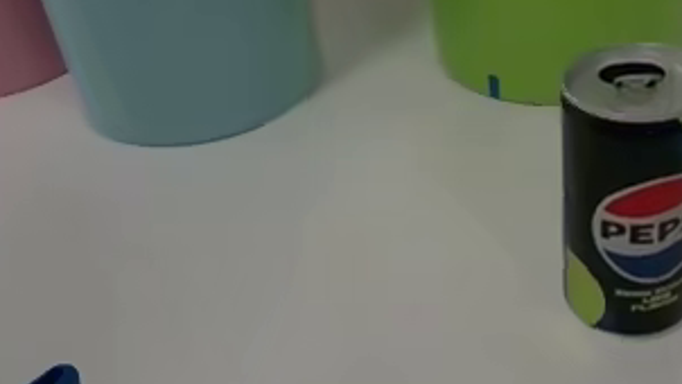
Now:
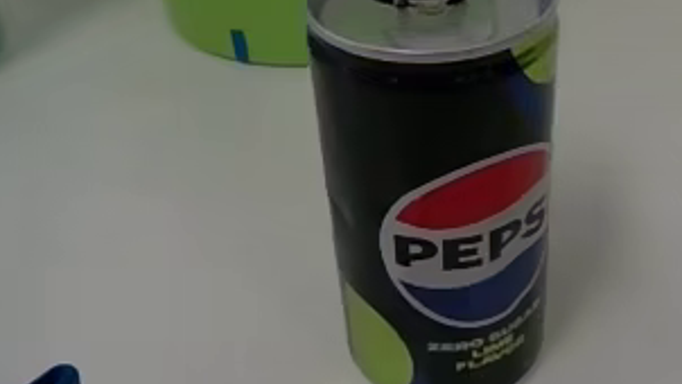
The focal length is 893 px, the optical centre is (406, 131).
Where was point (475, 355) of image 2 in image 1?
[644, 301]
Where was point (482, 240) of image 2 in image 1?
[653, 227]
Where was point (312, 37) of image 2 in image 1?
[564, 99]
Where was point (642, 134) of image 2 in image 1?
out of view
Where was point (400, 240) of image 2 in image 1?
[605, 223]
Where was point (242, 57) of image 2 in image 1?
[495, 94]
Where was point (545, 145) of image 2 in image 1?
out of view
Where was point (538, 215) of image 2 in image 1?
out of view
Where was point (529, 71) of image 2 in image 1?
out of view
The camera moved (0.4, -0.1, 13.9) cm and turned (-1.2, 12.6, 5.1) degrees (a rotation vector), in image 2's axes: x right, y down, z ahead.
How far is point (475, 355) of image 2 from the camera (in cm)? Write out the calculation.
Same point in image 1: (644, 301)
Lens distortion: small
Corrected for the turn = (644, 301) rotated by (1.2, -12.6, -5.1) degrees = (455, 264)
Parallax in y = 264 - 355 = -91 px
Pixels from centre = 264 - 131 = 133 px
Depth = (focal length * move down - pixels from centre * move ahead) / parallax = (893 * (-0.1) - 133 * 13.9) / (-91) = (-89.3 - 1848.7) / (-91) = -1938 / (-91) = 21.3 cm
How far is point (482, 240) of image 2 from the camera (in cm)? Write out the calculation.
Same point in image 1: (653, 227)
Lens distortion: small
Corrected for the turn = (653, 227) rotated by (1.2, -12.6, -5.1) degrees = (457, 192)
Parallax in y = 192 - 240 = -48 px
Pixels from centre = 192 - 131 = 61 px
Depth = (focal length * move down - pixels from centre * move ahead) / parallax = (893 * (-0.1) - 61 * 13.9) / (-48) = (-89.3 - 847.9) / (-48) = -937.2 / (-48) = 19.5 cm
